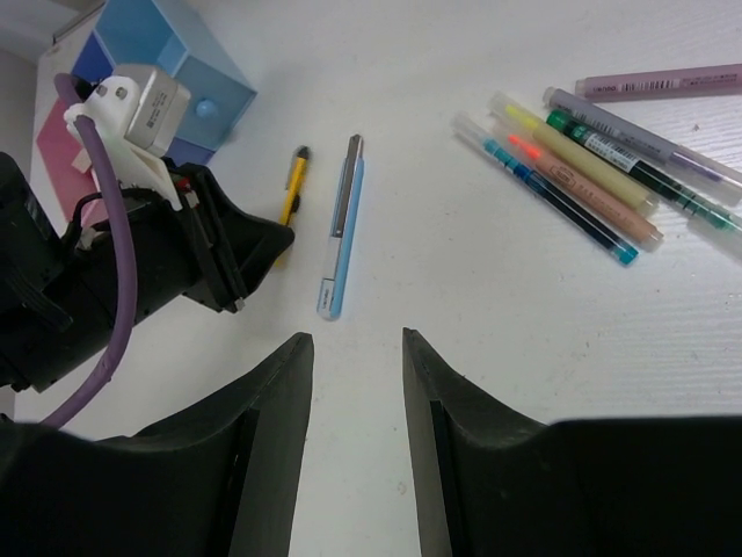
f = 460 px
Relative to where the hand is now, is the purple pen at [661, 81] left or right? Right
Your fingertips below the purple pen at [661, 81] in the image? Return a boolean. True
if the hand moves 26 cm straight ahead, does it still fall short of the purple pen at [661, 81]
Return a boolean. False
